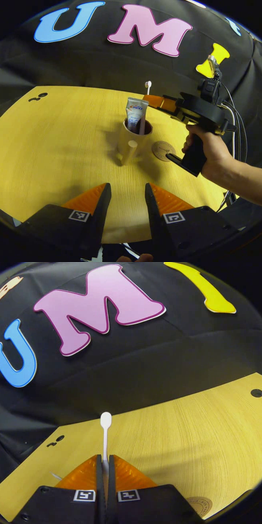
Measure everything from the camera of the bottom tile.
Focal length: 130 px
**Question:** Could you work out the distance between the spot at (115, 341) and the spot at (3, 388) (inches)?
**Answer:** 25.4 inches.

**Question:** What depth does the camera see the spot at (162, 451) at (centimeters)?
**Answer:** 27.1 centimeters.

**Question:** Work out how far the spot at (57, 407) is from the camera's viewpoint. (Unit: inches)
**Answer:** 20.1 inches.

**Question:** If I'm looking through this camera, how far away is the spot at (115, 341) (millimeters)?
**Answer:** 363 millimeters.

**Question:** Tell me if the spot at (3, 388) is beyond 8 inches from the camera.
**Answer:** Yes.

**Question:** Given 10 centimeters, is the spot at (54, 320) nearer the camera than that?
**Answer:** No.

